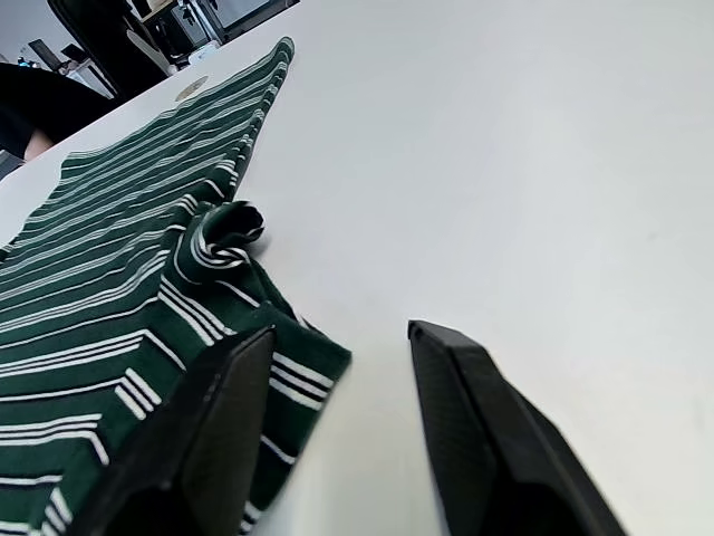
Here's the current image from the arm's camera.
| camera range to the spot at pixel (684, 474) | 7 cm |
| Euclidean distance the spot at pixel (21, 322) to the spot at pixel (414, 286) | 27 cm |
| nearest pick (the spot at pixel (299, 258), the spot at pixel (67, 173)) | The spot at pixel (299, 258) |
